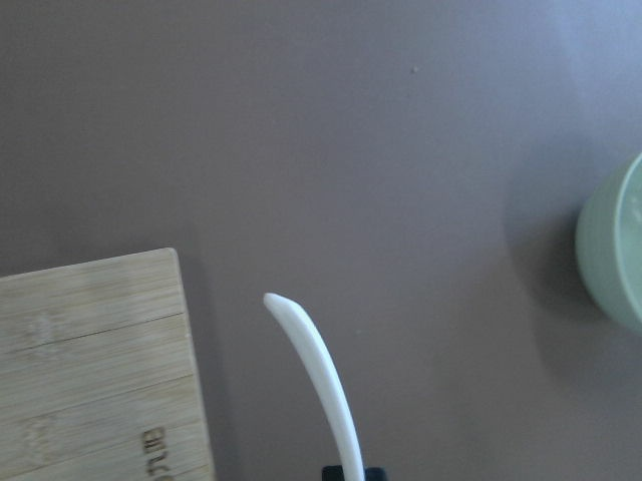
[request] What's the camera's distance to the surface at (148, 114)?
[reply] 25.1 cm
[request] Find the distance between the surface at (121, 404) and the surface at (402, 30).
[reply] 27.9 cm
[request] How far into the scene is the surface at (402, 30), counting from the camera?
[reply] 31.1 cm
[request] Looking at this photo, would you say the surface at (121, 404) is nearer to the camera than the surface at (541, 162)?
[reply] yes
[request] How far is the surface at (616, 417) located from the surface at (148, 114)?
[reply] 37.9 cm
[request] What is the distance between the camera and the surface at (443, 25)?
[reply] 32.3 cm
[request] So how far is the surface at (419, 113) from the surface at (443, 25)?
[reply] 6.9 cm
